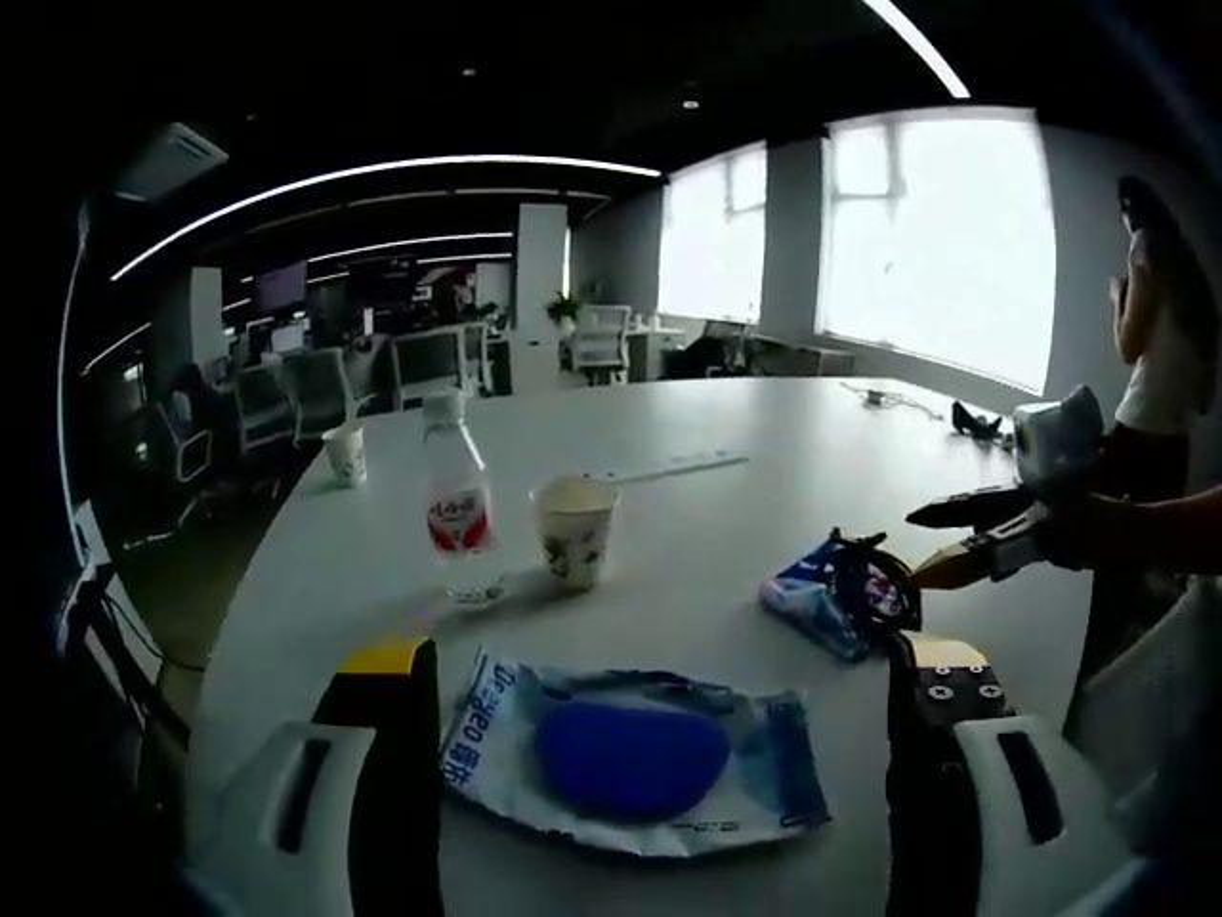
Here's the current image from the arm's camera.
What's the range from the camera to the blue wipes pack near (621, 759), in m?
0.182 m

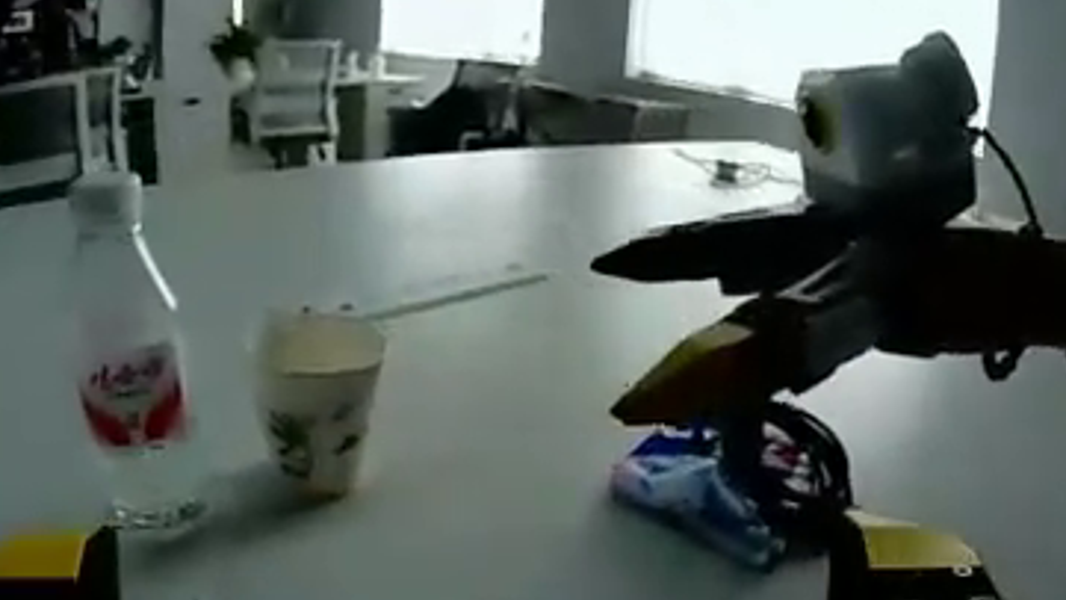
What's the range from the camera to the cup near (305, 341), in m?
0.333 m

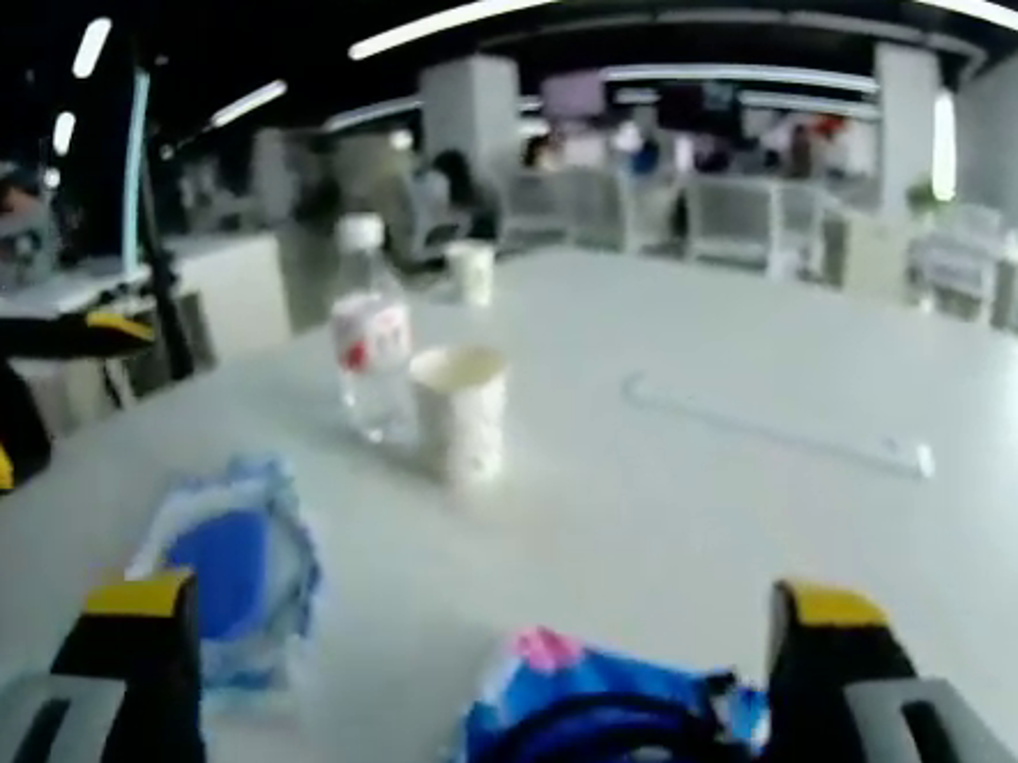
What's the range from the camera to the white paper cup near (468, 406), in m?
0.301 m

